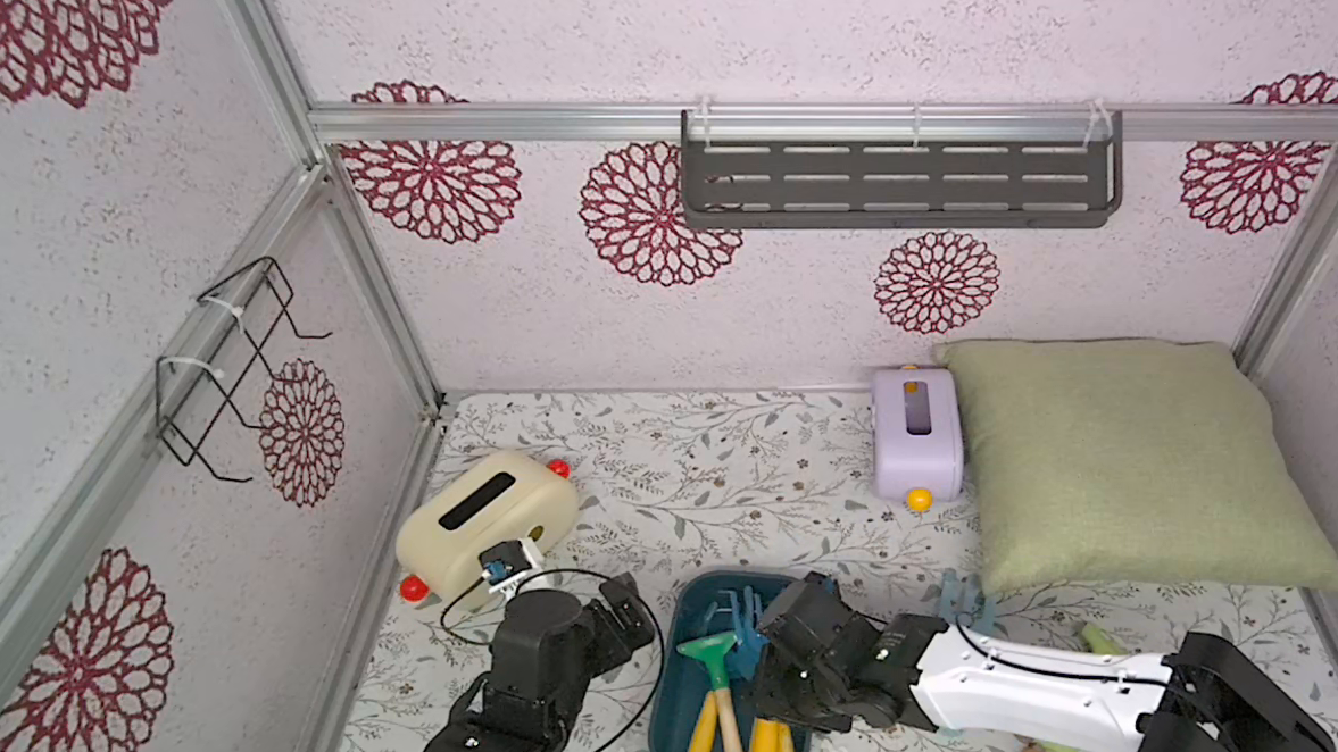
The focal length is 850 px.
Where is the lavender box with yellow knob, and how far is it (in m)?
(917, 437), 1.057 m
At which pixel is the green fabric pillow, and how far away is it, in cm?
(1095, 466), 98.5 cm
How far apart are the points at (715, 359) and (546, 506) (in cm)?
36.6
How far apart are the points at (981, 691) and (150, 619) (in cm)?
71.5
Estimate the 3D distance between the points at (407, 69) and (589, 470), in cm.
51.4
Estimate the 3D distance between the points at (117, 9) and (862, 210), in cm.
69.1
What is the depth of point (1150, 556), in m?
0.951
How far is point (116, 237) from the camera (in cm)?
70.2
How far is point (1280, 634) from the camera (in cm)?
99.2
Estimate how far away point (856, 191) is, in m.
0.953
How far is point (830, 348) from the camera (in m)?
1.232
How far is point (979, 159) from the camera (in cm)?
95.3
